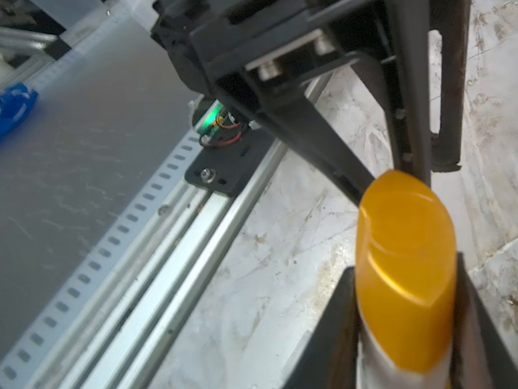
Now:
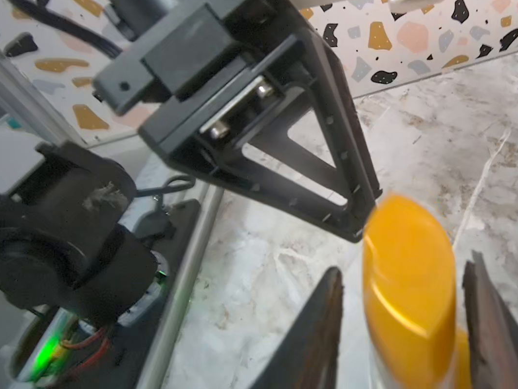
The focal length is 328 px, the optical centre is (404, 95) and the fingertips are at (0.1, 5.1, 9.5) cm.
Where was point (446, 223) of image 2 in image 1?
out of view
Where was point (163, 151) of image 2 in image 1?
[207, 75]
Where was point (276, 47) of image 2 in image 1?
out of view
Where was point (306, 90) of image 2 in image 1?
[377, 64]
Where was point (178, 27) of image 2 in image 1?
out of view
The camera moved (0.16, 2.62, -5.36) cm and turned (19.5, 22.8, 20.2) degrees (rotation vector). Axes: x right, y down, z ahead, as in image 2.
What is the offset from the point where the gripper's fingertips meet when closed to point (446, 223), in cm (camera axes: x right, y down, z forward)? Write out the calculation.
In image 1: out of view, so can't triangulate
Depth: about 32.1 cm
Right of the camera: about 4.2 cm
Down from the camera: about 11.6 cm
From the fingertips = (right, down, depth) - fingertips = (4.2, 11.6, 32.1) - (0.1, 5.1, 9.5) = (4.1, 6.5, 22.6) cm
Is that point where the fingertips would close? no
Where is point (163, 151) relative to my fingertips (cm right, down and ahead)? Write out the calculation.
In image 1: (207, 75)
Lens distortion: small
With the camera's turn undone = (207, 75) rotated by (-19.5, -22.8, -20.2) degrees = (-46, 353)
Disparity in x = -46 - 163 = -209 px
Pixels from centre = -46 - 404 = -450 px
Depth = (focal length * move right - pixels from centre * move ahead) / disparity = (328 * 0.16 - (-450) * (-5.36)) / (-209) = (52.48 - 2412) / (-209) = -2359.52 / (-209) = 11.3 cm
Right of the camera = (x - centre x) * depth / focal length = (163 - 404) * 11.3 / 328 = -8.3 cm
Down from the camera = (y - centre y) * depth / focal length = (151 - 95) * 11.3 / 328 = 1.9 cm
From the fingertips = (right, down, depth) - fingertips = (-8.3, 1.9, 11.3) - (0.1, 5.1, 9.5) = (-8.4, -3.2, 1.8) cm
Is that point where the fingertips would close? no
